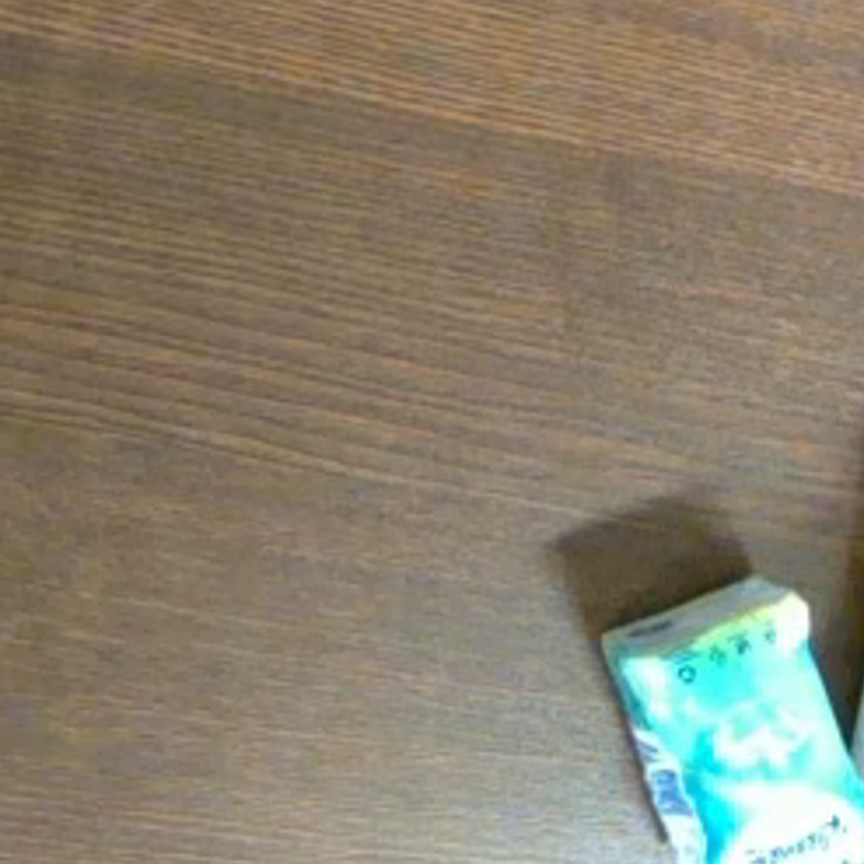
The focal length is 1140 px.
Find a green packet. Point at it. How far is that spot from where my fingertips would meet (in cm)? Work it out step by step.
Where the fingertips would meet: pixel (314, 722), depth ≈ 9.5 cm
Green packet: pixel (760, 795), depth ≈ 29.7 cm
Forward = object depth - fingertip depth = 29.7 - 9.5 = 20.2 cm
Right of the fingertips ≈ 11.5 cm
Down from the fingertips ≈ 9.1 cm
Straight-line distance = √(forward² + right² + down²) = √(20.2² + 11.5² + 9.1²) = 25.0 cm
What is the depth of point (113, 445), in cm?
31.6
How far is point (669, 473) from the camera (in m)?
0.33
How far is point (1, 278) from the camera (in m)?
0.31
